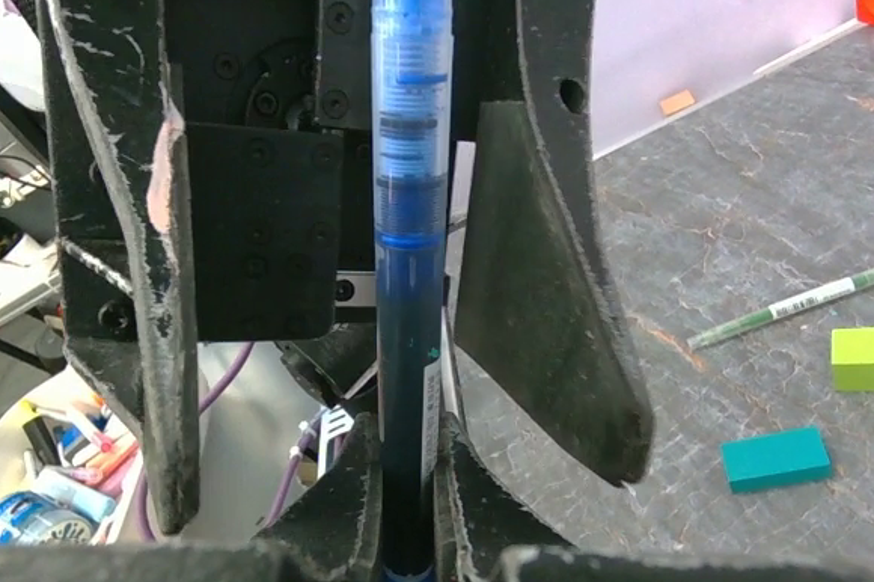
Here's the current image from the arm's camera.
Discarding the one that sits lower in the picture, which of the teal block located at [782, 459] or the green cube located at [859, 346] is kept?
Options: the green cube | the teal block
the green cube
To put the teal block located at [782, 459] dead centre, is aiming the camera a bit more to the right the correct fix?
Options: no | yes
yes
